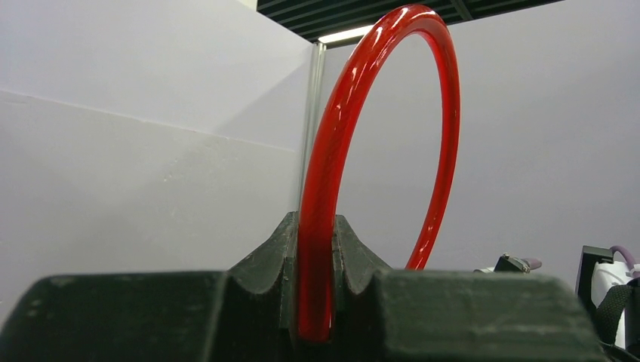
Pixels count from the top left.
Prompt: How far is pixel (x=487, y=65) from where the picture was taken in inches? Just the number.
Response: 29.6

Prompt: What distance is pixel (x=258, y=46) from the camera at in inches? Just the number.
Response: 35.5

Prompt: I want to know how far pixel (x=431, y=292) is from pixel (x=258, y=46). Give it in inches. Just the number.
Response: 38.2

